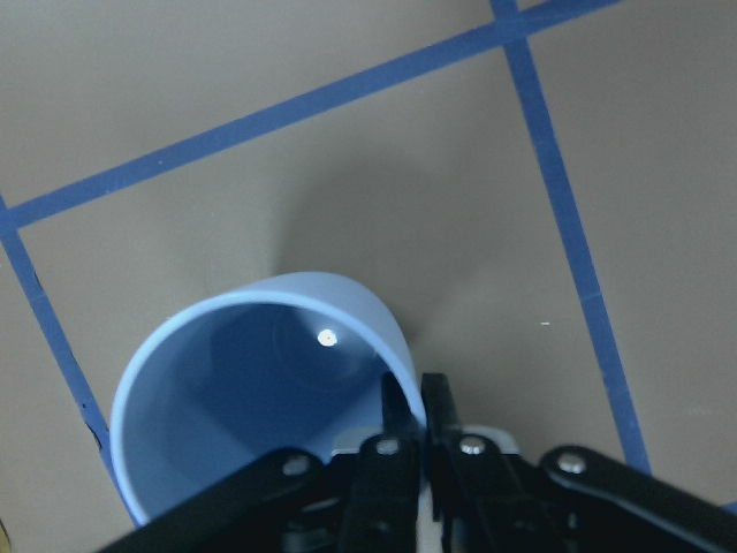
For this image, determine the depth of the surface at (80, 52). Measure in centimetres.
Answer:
approx. 22.3 centimetres
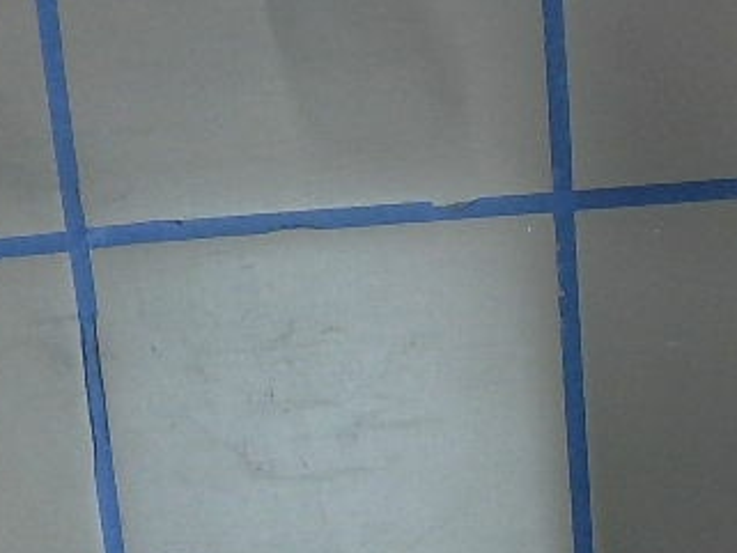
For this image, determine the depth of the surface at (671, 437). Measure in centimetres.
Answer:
approx. 51.7 centimetres
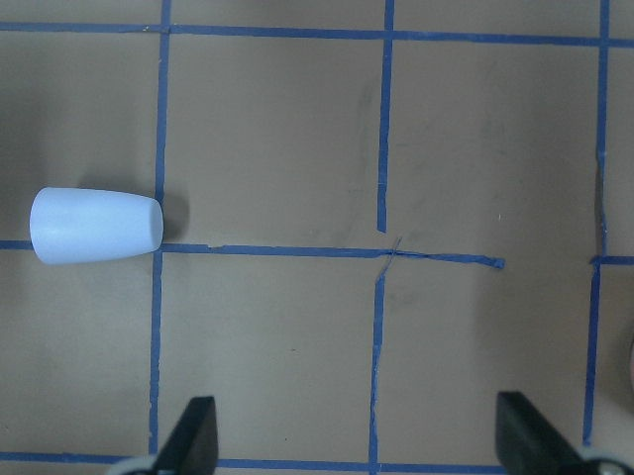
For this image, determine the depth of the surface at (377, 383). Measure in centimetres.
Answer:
approx. 50.6 centimetres
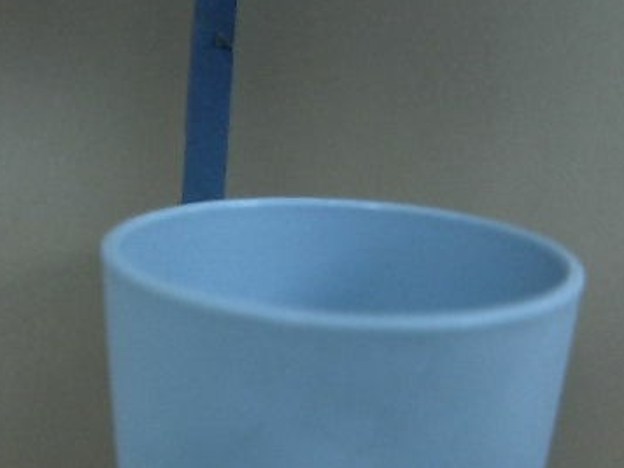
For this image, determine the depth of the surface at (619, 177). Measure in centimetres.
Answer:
approx. 21.2 centimetres
